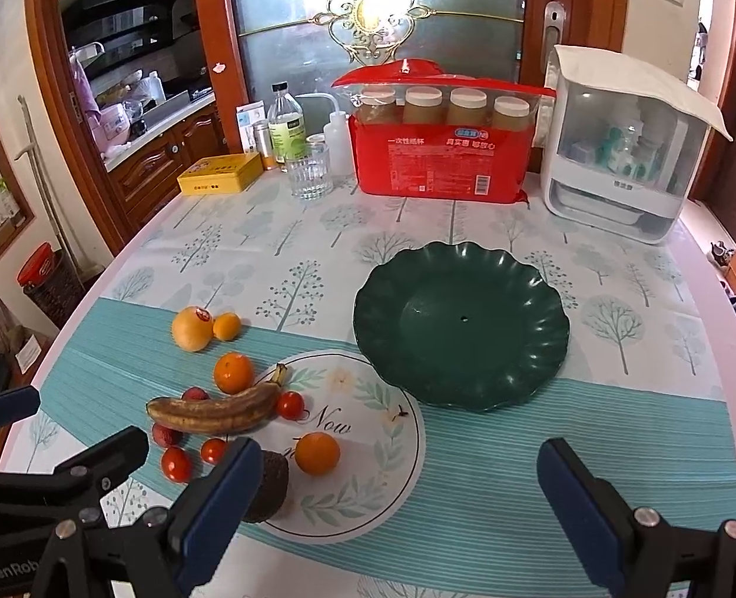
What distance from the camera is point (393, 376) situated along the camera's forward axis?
0.34 metres

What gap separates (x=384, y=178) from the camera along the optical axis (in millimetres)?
588

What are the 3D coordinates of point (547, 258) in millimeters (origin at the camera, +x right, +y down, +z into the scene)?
(259, -64, 475)

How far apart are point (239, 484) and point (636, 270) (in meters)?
0.59

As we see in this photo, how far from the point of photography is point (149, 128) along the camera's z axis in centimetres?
134.1

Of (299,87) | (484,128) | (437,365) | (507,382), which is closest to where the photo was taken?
(507,382)

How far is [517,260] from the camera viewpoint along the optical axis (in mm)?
477

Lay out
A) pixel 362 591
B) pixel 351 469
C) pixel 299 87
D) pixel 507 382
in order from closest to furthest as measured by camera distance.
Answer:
pixel 362 591 < pixel 351 469 < pixel 507 382 < pixel 299 87

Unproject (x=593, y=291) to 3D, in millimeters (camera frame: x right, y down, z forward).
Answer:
(305, -17, 423)

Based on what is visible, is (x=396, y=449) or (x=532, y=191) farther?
(x=532, y=191)

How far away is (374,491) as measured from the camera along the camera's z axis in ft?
0.93

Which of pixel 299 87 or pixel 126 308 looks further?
pixel 299 87

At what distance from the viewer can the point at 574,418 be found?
30.6cm

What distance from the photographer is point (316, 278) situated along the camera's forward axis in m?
0.48

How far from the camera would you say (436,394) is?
326 millimetres

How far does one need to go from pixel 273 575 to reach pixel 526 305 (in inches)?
15.51

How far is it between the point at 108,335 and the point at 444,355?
497 millimetres

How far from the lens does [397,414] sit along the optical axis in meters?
0.34

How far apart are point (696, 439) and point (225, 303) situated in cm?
62.3

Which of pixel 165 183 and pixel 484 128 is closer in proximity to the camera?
pixel 484 128

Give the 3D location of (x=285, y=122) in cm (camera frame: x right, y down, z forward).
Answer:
(-17.1, -36.0, 65.8)

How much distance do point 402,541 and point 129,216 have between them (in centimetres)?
160.1

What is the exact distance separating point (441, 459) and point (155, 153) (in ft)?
5.73
